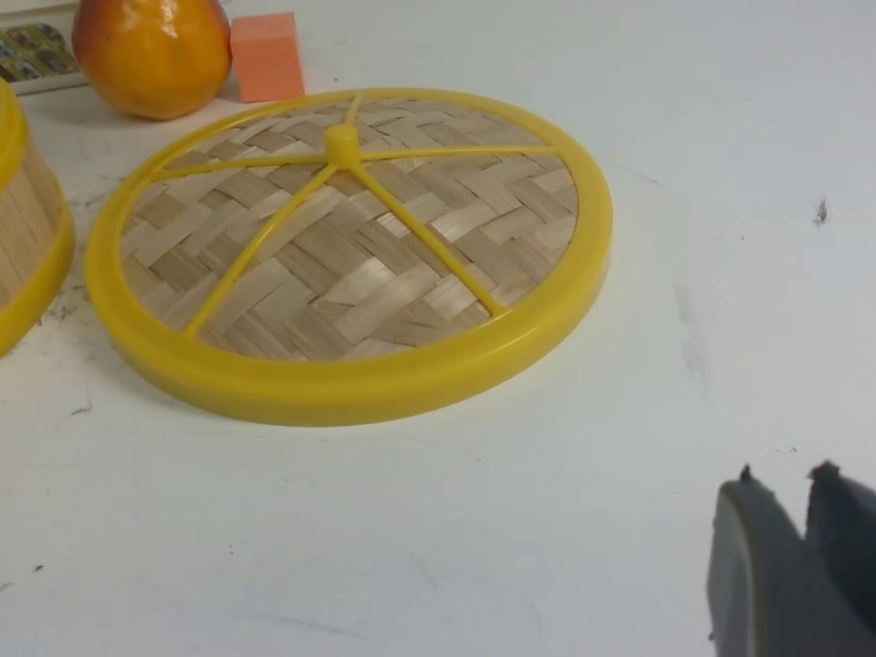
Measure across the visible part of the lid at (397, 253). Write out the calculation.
Actual size ≈ 21.1 cm
Opposite edges: (87, 280), (610, 235)
Size in the image = √((610 - 87)² + (280 - 235)²) = 525 px
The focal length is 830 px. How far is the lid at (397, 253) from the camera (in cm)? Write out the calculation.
Depth = focal length × actual size / size in the image = 830 × 21.1 / 525 = 33.4 cm
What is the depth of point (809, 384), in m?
0.29
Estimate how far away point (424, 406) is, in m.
0.29
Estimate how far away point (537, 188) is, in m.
0.35
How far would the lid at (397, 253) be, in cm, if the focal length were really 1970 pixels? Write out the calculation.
Depth = focal length × actual size / size in the image = 1970 × 21.1 / 525 = 79.2 cm
